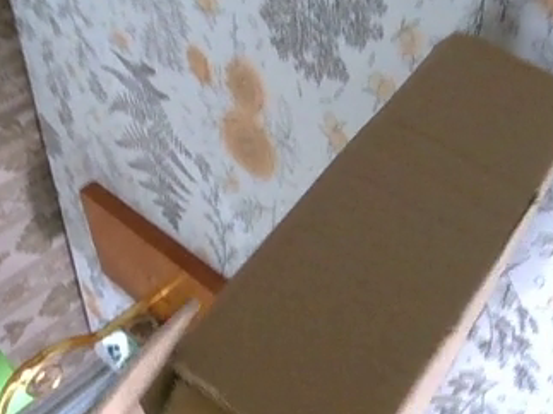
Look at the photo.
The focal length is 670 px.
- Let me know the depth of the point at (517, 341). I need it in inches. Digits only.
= 13.3
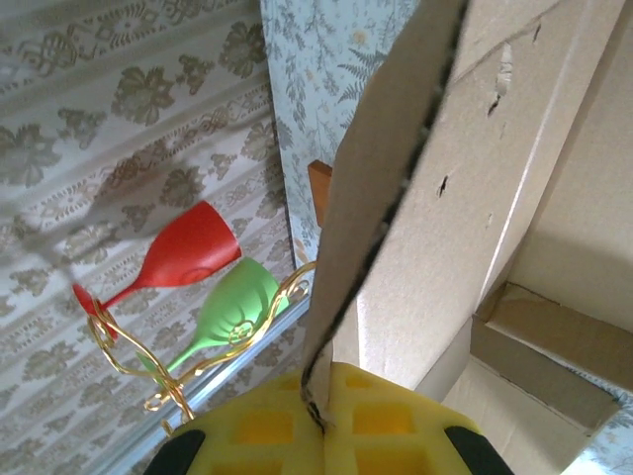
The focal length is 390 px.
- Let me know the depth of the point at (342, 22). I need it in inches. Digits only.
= 14.3
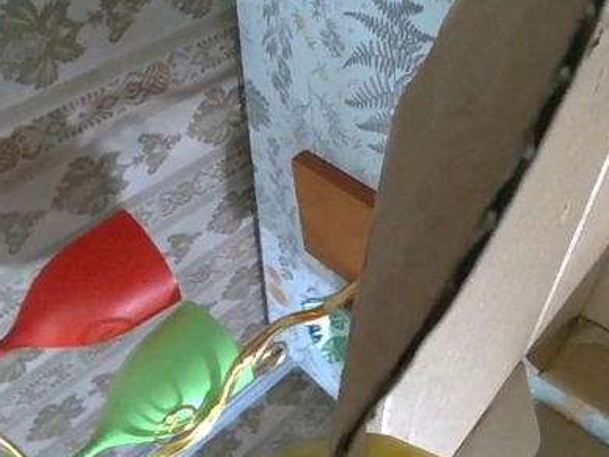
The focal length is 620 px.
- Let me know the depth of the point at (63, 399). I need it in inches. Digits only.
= 27.0
